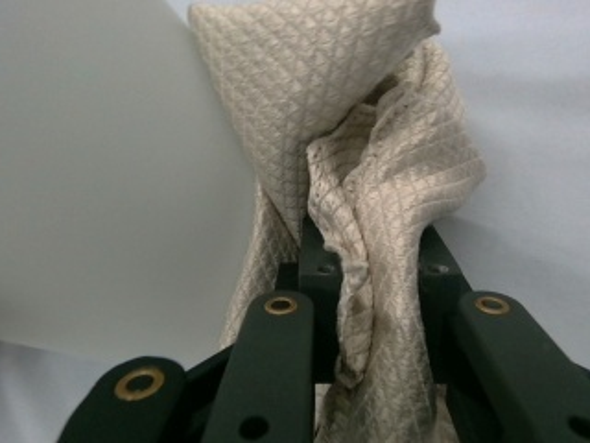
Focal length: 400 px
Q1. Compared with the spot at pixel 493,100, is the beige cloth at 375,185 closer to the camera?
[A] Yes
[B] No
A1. [A]

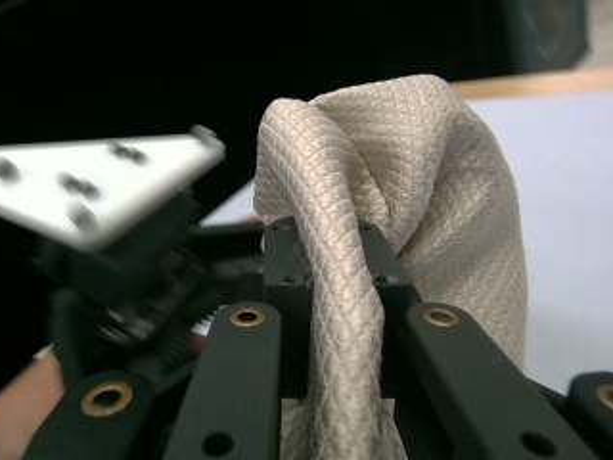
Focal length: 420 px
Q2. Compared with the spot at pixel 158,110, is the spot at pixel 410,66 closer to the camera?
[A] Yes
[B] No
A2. [B]

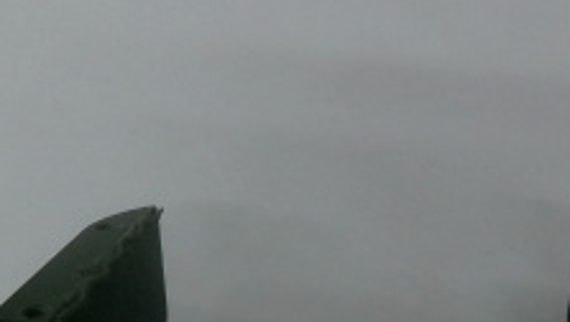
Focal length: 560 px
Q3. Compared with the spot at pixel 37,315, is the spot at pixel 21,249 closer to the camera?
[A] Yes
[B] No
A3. [B]

